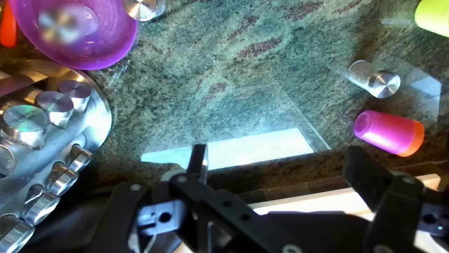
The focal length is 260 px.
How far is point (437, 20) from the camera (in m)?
0.406
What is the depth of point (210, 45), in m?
0.452
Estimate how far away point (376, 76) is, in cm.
41.5
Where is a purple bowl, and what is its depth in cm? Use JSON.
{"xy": [91, 55], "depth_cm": 43.5}
